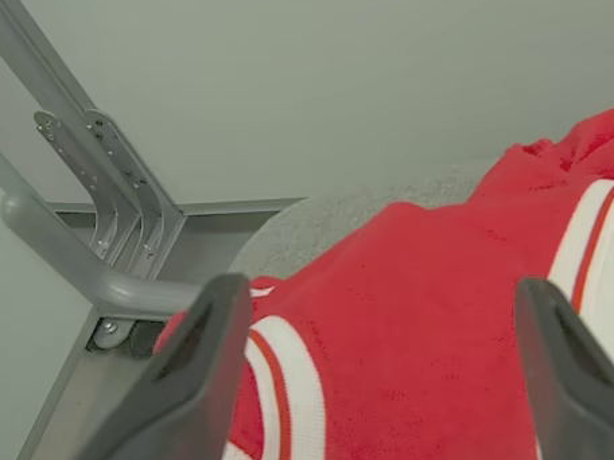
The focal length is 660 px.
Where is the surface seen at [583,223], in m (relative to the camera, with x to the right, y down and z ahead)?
(0.100, -0.003, 0.230)

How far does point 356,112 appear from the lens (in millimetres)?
650

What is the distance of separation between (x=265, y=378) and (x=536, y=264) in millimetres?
104

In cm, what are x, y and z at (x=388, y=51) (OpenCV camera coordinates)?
(7.5, -16.0, 58.8)

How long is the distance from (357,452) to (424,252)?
7.6 centimetres

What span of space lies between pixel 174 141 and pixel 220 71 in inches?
5.08

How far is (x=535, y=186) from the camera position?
27.4 cm

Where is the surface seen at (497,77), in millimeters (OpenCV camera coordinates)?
(171, -137, 576)

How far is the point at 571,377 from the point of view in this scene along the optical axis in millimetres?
82

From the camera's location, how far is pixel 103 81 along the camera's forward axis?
0.722 metres

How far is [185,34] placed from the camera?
2.105 feet

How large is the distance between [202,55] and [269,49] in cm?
7.4

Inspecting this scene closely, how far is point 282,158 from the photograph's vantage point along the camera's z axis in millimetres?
729

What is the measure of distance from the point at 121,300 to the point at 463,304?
62.9 cm

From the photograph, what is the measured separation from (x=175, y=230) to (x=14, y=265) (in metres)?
0.232

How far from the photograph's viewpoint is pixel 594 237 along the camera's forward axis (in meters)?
0.223

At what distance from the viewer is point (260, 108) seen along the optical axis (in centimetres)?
68.2

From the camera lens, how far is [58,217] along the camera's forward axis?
0.711 metres
